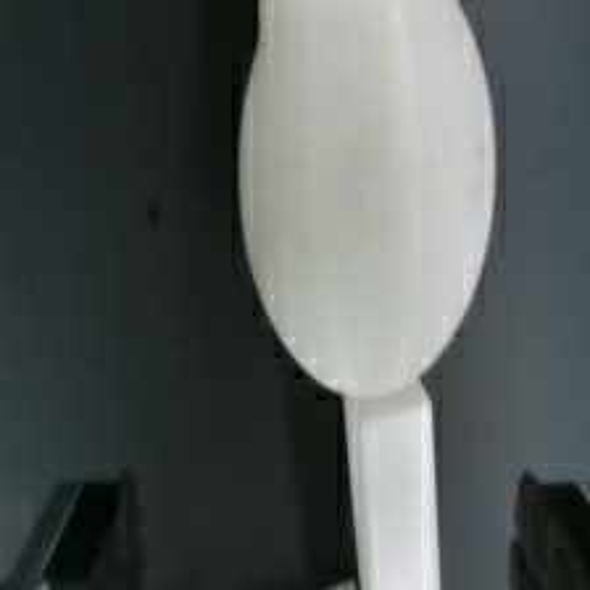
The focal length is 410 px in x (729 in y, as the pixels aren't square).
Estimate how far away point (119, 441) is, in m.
0.141
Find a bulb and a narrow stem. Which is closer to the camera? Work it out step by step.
Bulb: at (356, 198), depth ≈ 8.8 cm
Narrow stem: at (396, 488), depth ≈ 11.9 cm
Comparison: 8.8 < 11.9
Closer to the camera: bulb
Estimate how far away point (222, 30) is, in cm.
12.2
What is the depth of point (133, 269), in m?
0.131
